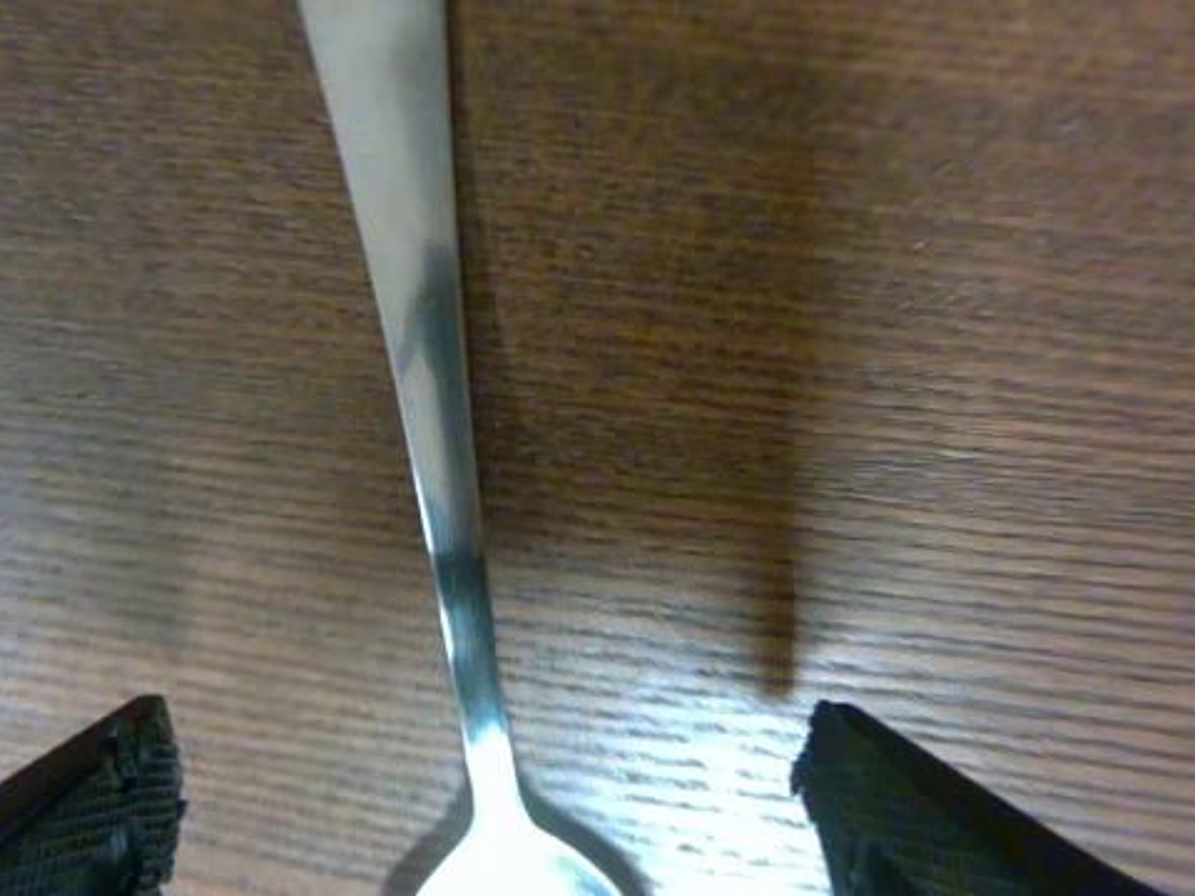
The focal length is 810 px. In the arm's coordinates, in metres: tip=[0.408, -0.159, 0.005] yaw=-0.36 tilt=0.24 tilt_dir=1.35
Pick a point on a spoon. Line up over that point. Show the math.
Spoon: pixel (377, 38)
Spot straight below the gripper: (490, 691)
Error right in the image ≈ -0.013 m
Error up in the image ≈ 0.080 m
Image right, in the arm's axes = (cos(yaw), sin(yaw)) = (cos(-0.36), sin(-0.36)) = (0.936, -0.352)
Image up, in the arm's axes = (-sin(yaw), cos(yaw)) = (0.352, 0.936)
Move = error right * image right + error up * image up = -0.013 * (0.936, -0.352) + 0.080 * (0.352, 0.936) = (0.016, 0.079) m
New position = tip + move = (0.408, -0.159) + (0.016, 0.079) = (0.424, -0.080) m
Distance to move = sqrt(0.016^2 + 0.079^2) = 0.081 m
Lined up before the move (within 0.02 m)? 0.081 >= 0.02, so no
